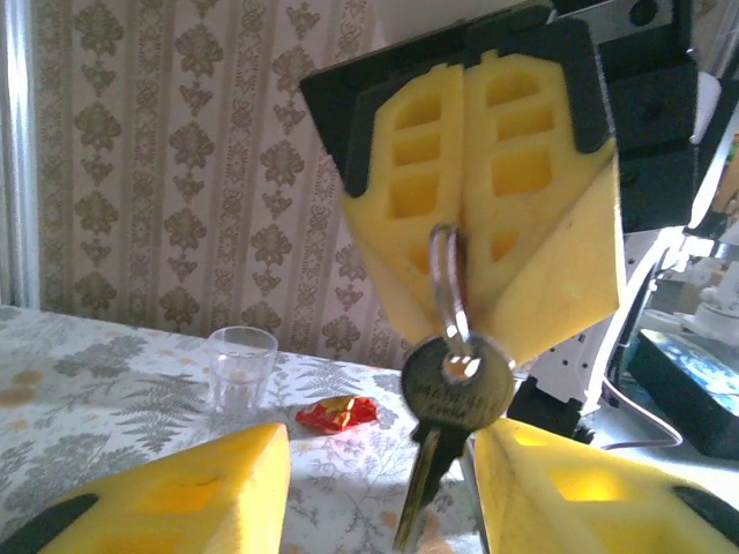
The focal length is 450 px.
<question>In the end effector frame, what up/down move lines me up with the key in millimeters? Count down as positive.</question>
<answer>-23</answer>
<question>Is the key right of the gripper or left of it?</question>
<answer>right</answer>
